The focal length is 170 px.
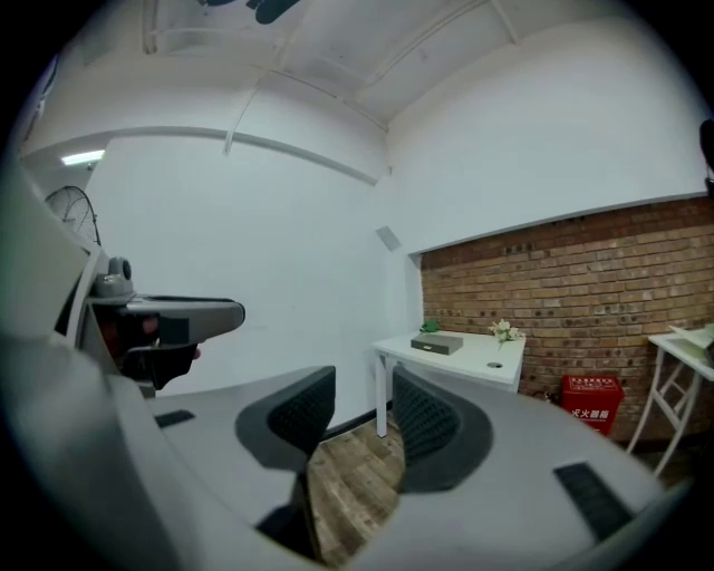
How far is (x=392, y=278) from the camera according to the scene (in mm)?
1459

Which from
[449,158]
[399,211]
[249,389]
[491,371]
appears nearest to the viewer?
[491,371]

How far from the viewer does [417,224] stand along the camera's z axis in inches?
51.64

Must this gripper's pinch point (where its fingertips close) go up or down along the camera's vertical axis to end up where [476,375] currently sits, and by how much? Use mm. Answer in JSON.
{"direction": "down", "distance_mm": 303}

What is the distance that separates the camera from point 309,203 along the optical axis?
43.14 inches

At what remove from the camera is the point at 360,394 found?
1164 millimetres

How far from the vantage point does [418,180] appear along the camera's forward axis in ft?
4.18

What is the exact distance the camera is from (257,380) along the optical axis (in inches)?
30.08

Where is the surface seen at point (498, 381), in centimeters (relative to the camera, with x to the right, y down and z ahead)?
(48.9, 35.8, 45.9)

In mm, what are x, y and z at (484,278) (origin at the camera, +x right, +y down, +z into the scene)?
(844, -36, 1019)

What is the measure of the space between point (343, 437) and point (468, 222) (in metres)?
1.78

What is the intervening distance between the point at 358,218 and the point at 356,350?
1.05 meters

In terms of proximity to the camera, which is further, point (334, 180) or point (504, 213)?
point (334, 180)

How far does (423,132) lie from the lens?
1200 millimetres

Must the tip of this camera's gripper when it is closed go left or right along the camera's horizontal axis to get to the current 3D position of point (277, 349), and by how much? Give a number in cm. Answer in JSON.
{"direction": "left", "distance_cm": 49.4}

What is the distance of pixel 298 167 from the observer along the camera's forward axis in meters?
1.06

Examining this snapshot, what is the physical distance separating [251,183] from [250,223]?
0.945 feet

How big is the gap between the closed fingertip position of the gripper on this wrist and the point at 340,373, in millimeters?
1155

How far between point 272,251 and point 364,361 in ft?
3.30

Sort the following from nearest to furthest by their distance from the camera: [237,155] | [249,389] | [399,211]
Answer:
[249,389]
[237,155]
[399,211]

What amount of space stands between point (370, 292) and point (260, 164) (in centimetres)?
124.4

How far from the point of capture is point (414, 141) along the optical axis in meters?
1.29

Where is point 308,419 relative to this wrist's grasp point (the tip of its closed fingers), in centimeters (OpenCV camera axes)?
(-2.1, 1.6, -3.7)

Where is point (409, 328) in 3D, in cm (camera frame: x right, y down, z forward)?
(38.7, 37.2, 133.4)

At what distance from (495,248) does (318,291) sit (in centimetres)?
123.1

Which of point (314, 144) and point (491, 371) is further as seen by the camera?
point (314, 144)

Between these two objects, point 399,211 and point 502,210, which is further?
point 399,211
